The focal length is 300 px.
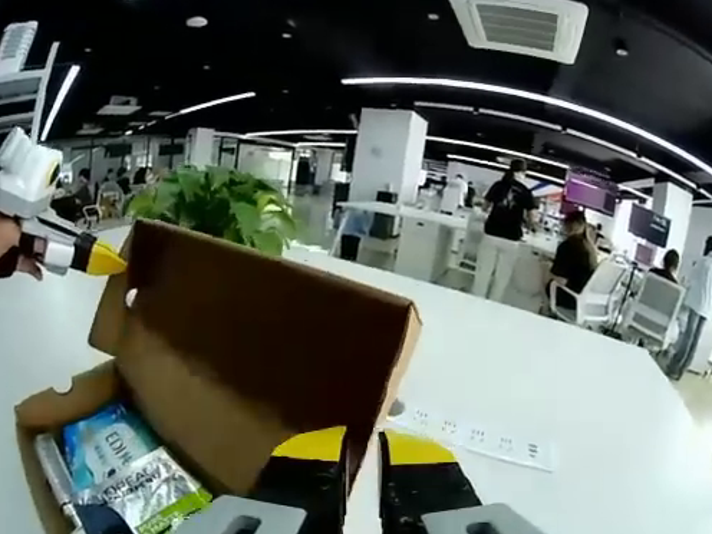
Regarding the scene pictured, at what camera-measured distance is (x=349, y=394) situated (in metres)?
0.145

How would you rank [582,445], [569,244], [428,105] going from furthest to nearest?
[428,105]
[569,244]
[582,445]

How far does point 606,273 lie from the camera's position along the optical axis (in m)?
1.775

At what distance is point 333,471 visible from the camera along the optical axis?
7.2 cm

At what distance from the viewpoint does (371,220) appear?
4256 mm

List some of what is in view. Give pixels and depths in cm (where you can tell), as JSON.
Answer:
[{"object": "potted green plant", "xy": [216, 204], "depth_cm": 51.4}, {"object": "white power strip", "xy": [472, 441], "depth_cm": 32.5}, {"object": "brown cardboard shoe box", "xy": [35, 422]}]

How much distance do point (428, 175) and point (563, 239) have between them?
4.299 meters

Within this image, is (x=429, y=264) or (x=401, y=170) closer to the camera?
(x=429, y=264)

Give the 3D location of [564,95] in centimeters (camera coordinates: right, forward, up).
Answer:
(251.1, 262.1, 216.0)

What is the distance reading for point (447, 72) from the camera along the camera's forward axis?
3.129 meters

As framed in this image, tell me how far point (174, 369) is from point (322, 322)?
153mm

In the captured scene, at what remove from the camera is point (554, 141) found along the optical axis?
4752 millimetres

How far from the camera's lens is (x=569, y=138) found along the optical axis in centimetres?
432.8

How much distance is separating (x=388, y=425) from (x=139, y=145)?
714.7 cm

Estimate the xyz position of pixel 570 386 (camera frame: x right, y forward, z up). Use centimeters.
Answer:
(41.2, 44.3, -22.3)

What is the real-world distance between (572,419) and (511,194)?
7.819 ft

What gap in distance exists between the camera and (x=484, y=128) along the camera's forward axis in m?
5.341

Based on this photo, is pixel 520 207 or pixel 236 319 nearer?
pixel 236 319
